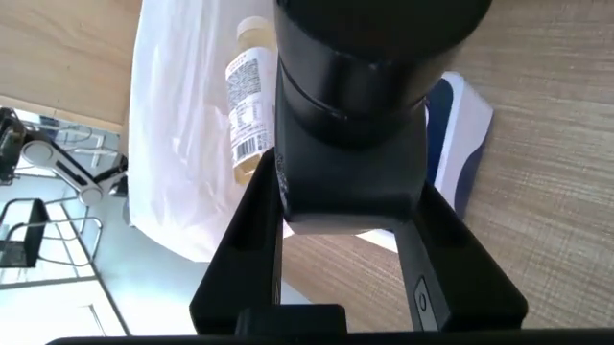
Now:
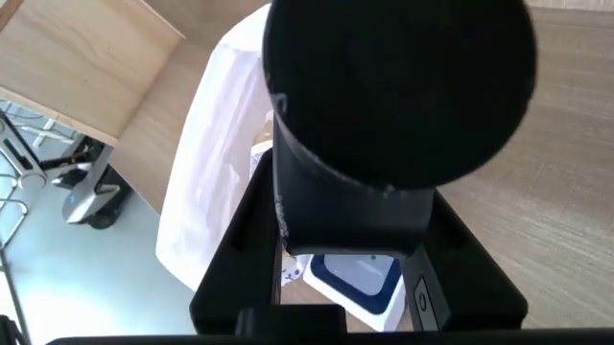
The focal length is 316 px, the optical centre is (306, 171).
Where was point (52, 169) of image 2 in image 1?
[104, 180]
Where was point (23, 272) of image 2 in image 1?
[113, 278]
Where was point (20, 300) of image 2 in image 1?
[116, 301]
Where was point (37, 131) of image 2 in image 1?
[90, 151]
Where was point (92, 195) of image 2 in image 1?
hidden
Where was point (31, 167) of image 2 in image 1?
[86, 183]
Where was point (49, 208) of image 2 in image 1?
[116, 218]
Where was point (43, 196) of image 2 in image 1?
[110, 210]
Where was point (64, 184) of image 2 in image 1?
[120, 193]
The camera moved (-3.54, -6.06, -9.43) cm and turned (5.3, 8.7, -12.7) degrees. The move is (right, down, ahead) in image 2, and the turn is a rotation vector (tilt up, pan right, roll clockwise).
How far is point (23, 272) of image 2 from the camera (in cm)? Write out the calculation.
Match in image 1: (113, 278)
Lens distortion: small
Without the rotation = (113, 278) rotated by (-5.3, -8.7, 12.7) degrees = (5, 268)
Parallax in x = 5 - 23 = -18 px
Pixels from centre = 5 - 306 = -301 px
Depth = (focal length × move right - pixels from centre × move ahead) / parallax = (316 × (-3.54) - (-301) × (-9.43)) / (-18) = (-1118.64 - 2838.43) / (-18) = -3957.07 / (-18) = 219.8 cm
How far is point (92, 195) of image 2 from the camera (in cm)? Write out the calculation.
Match in image 1: hidden, so can't triangulate
Estimated depth ≈ 166.2 cm
